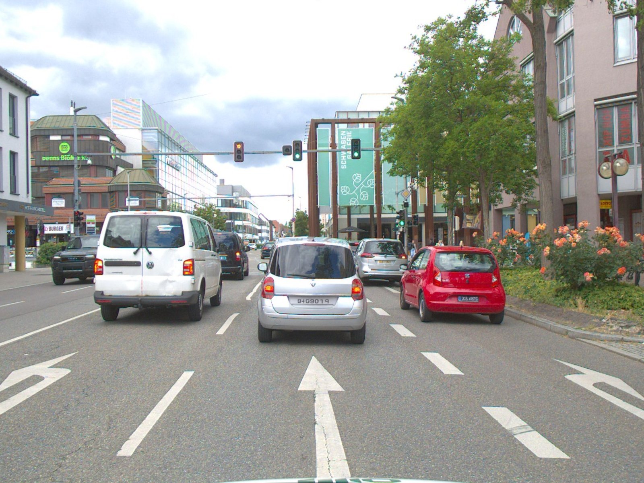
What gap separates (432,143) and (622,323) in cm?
1273

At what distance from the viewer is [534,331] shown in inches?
465

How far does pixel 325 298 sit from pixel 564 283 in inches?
339

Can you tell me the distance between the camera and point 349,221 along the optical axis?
7964cm

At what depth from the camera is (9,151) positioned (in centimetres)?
3676

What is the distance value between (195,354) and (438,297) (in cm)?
537

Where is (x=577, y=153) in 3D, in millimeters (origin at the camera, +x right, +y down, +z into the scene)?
(11599, -3795, 29560)

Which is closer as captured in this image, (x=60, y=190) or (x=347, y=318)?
(x=347, y=318)

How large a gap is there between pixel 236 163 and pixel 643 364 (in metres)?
27.2

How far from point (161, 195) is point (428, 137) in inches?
2210

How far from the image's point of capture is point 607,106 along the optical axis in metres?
28.7

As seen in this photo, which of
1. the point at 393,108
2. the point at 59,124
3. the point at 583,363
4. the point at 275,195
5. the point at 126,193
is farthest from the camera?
the point at 59,124

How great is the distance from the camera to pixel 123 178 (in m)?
71.9

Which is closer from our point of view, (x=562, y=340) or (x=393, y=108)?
(x=562, y=340)

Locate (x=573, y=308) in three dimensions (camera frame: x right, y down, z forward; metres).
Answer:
(5.03, 1.27, 13.06)

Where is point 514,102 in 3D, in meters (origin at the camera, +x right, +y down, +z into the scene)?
(7.03, -4.83, 23.70)

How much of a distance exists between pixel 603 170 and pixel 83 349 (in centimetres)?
1700

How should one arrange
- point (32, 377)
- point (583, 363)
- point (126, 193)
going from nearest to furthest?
point (32, 377)
point (583, 363)
point (126, 193)

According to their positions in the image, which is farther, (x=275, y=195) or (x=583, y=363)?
(x=275, y=195)

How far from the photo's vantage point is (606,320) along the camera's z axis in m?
11.1

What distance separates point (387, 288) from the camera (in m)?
21.9

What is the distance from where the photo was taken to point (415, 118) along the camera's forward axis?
949 inches

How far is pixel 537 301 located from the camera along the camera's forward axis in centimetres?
1424
